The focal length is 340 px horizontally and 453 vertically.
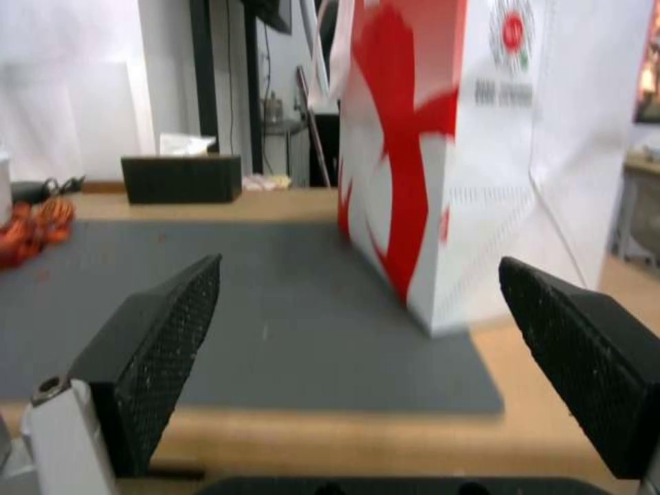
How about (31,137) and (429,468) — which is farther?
(31,137)

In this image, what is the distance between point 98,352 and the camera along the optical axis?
7.3 centimetres

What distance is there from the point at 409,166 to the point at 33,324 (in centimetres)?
37.8

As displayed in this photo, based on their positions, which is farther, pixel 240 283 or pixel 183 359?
pixel 240 283

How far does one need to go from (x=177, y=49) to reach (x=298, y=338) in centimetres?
88.4

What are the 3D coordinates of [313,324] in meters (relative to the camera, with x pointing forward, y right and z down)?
(0.318, -0.016, 0.052)

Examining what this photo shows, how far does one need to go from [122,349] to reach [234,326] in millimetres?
251

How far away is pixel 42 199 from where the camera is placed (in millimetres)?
736

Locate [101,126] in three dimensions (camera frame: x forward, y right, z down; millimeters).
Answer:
(821, -568, -234)

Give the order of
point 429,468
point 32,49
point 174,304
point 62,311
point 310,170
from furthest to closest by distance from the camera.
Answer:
1. point 310,170
2. point 32,49
3. point 62,311
4. point 429,468
5. point 174,304

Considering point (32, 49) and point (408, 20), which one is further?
point (32, 49)

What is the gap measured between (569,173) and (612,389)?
0.282 metres

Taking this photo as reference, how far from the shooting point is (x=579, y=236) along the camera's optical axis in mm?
317

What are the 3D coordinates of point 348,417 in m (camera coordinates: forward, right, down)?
(0.225, 0.013, 0.084)

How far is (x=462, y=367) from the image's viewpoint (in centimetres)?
26.4

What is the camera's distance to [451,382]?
0.821 feet

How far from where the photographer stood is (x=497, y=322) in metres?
0.316

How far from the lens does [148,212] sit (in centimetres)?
66.6

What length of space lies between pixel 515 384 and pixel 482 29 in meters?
0.201

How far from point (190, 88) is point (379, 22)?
0.864 meters

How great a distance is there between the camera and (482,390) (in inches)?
9.51

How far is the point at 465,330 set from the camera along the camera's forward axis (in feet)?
1.009

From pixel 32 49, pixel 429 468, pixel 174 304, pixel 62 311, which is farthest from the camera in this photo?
pixel 32 49
